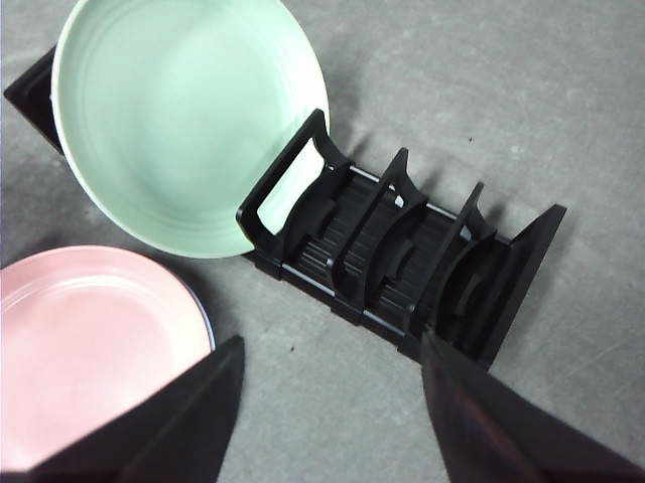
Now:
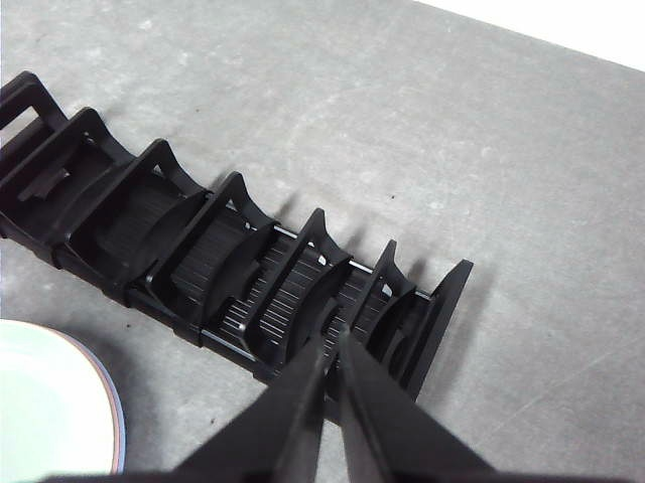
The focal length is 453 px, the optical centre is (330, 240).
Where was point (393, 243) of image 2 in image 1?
[480, 186]
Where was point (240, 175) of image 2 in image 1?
[322, 113]
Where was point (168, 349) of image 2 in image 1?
[249, 281]
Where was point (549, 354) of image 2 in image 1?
[629, 305]
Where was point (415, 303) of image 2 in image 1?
[493, 248]
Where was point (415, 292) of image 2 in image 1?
[495, 237]
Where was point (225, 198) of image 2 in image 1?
[306, 136]
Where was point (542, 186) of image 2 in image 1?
[631, 132]
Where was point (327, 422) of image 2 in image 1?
[401, 356]
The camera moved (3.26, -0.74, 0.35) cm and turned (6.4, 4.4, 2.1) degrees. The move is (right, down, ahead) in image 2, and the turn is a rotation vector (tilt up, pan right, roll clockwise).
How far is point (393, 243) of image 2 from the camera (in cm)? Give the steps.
Match in image 1: (480, 186)
Lens distortion: small
Without the rotation = (480, 186) rotated by (-6.4, -4.4, -2.1) degrees = (440, 233)
Disparity in x = 440 - 393 = 47 px
Pixels from centre = 440 - 330 = 110 px
Depth = (focal length · move right - pixels from centre · move ahead) / disparity = (453 · 3.26 - 110 · 0.35) / 47 = (1476.78 - 38.5) / 47 = 1438.28 / 47 = 30.6 cm
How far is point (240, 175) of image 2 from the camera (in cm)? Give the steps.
Match in image 1: (322, 113)
Lens distortion: small
Without the rotation = (322, 113) rotated by (-6.4, -4.4, -2.1) degrees = (284, 167)
Disparity in x = 284 - 240 = 44 px
Pixels from centre = 284 - 330 = -46 px
Depth = (focal length · move right - pixels from centre · move ahead) / disparity = (453 · 3.26 - (-46) · 0.35) / 44 = (1476.78 - (-16.1)) / 44 = 1492.88 / 44 = 33.9 cm
